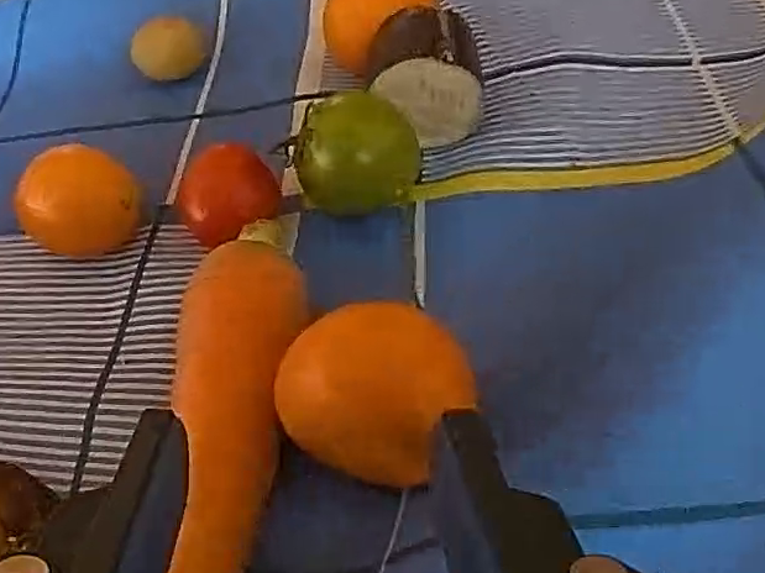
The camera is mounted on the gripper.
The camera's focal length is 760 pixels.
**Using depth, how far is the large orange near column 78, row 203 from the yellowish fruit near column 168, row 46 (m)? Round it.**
About 0.08 metres

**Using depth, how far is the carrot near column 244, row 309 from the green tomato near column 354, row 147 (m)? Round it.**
About 0.05 metres

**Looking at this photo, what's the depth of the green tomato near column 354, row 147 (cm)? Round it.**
About 20 centimetres

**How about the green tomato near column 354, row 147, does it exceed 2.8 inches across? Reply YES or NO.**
NO

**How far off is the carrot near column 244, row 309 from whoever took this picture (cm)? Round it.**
About 17 centimetres

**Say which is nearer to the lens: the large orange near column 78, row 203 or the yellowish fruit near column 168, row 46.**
The large orange

